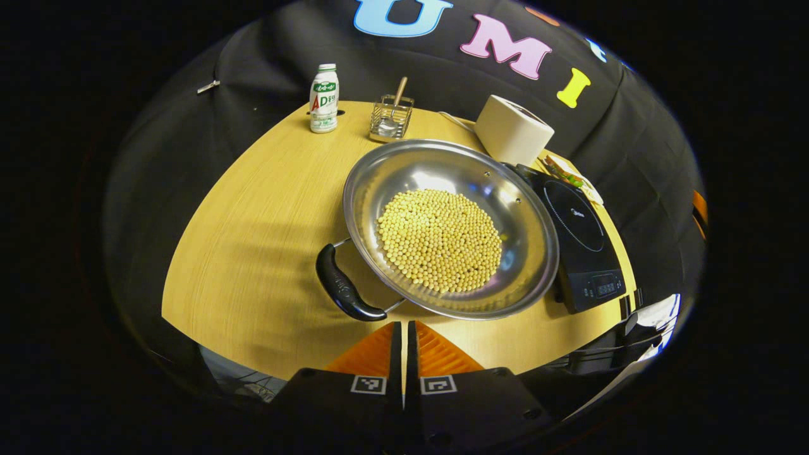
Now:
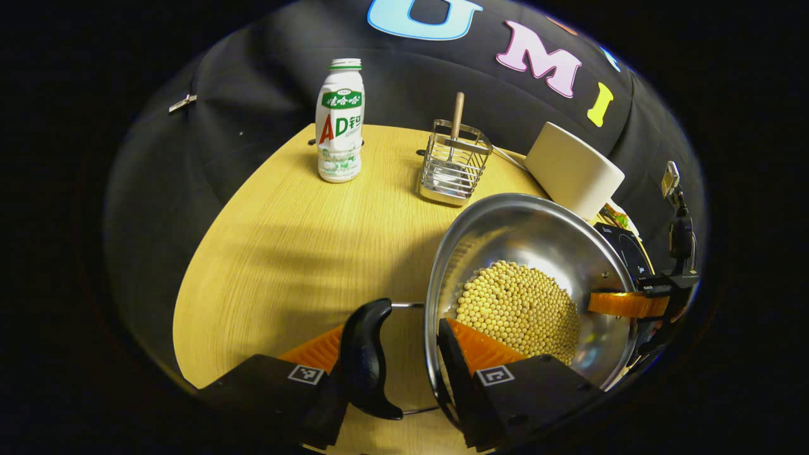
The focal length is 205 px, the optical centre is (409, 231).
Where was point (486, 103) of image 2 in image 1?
[450, 85]
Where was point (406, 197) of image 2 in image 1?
[361, 140]
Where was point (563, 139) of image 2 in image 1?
[498, 106]
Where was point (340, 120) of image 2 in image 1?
[322, 98]
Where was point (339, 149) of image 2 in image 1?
[322, 113]
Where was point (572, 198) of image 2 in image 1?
[499, 149]
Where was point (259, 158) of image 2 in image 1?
[268, 128]
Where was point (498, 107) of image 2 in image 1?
[461, 87]
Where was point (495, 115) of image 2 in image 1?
[458, 93]
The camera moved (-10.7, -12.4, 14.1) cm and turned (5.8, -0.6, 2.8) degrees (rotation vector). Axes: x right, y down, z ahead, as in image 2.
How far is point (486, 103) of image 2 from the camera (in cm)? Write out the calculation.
Same point in image 1: (450, 85)
Lens distortion: too large to triangulate
Depth by eye ≈ 47.8 cm
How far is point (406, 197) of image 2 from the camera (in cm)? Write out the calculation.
Same point in image 1: (361, 140)
Lens distortion: too large to triangulate
Depth by eye ≈ 26.8 cm
